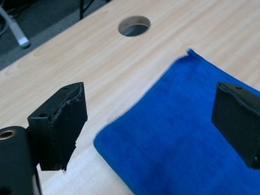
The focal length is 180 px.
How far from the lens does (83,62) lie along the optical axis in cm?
24.7

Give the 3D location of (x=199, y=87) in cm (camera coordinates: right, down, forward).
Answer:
(7.7, -1.1, 19.2)

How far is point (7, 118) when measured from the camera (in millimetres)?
220

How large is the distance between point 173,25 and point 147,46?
54mm

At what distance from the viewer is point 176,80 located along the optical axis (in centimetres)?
20.3

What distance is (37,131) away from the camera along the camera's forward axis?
70 millimetres

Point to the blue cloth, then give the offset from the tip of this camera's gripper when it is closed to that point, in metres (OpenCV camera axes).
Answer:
[185,134], offset (0.039, 0.034, 0.058)

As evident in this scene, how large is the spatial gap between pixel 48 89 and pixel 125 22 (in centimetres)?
15.5

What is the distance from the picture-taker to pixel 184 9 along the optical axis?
0.27m

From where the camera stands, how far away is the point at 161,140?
17.0 cm

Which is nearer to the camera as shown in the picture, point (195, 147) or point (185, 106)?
point (195, 147)

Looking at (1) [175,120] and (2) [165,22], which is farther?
(2) [165,22]

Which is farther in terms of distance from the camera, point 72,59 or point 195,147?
point 72,59

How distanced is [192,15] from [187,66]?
0.10 meters

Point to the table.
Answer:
[66, 61]

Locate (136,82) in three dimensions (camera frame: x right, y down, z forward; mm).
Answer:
(8, -18, 213)

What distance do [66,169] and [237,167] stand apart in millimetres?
155

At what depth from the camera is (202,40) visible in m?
0.23

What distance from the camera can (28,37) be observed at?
4.792 ft
